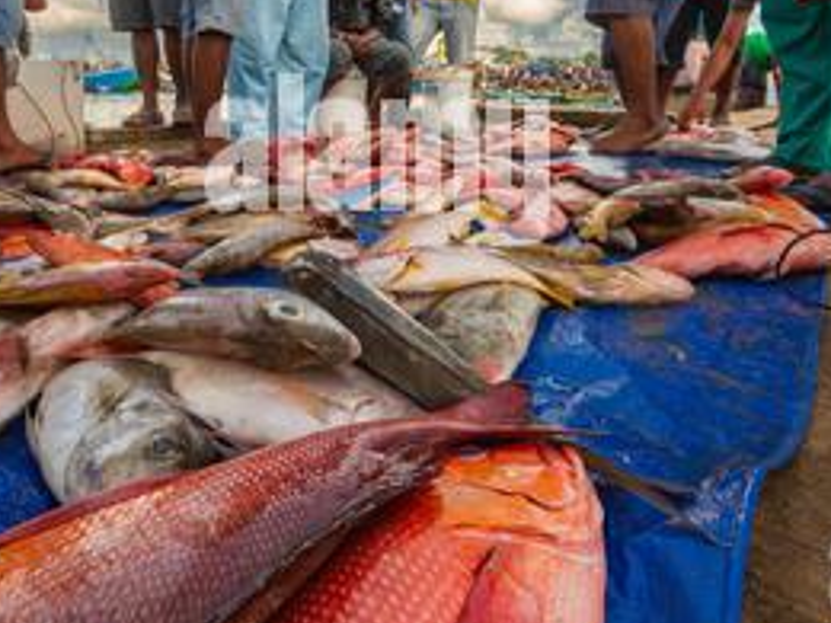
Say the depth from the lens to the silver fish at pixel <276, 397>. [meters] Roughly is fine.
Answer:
About 0.81 m
